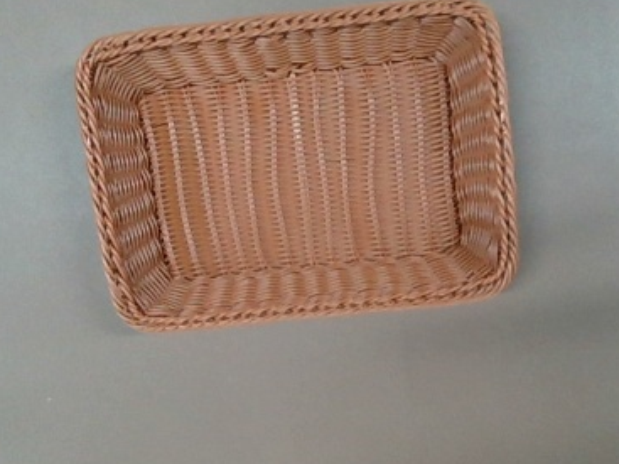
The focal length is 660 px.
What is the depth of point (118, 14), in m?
0.58
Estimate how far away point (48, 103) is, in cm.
59.5
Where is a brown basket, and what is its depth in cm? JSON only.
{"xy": [290, 164], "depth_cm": 59.7}
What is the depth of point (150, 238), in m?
0.60
